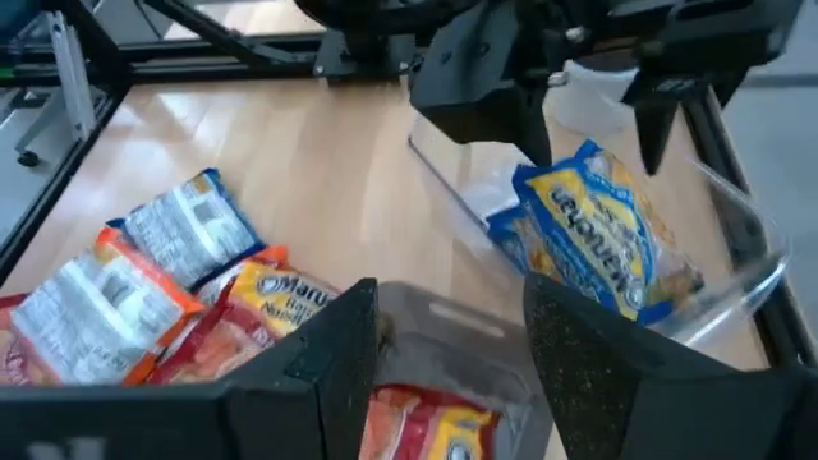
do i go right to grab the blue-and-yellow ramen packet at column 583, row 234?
Yes.
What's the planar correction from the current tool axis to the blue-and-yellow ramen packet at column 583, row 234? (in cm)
Right by 10.3 centimetres and down by 4.5 centimetres.
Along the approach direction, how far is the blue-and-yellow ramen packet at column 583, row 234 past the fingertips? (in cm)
15.9 centimetres.
